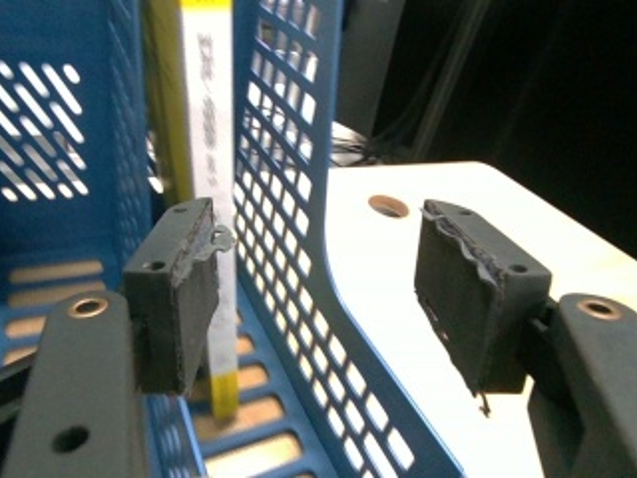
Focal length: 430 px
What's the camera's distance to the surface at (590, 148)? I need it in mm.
1290 mm
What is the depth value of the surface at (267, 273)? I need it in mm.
282 mm
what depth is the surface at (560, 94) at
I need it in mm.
1339 mm
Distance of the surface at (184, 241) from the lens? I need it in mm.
85 mm
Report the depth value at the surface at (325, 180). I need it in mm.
207 mm
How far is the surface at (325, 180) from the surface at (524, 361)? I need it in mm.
140 mm
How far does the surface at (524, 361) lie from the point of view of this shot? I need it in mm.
81 mm
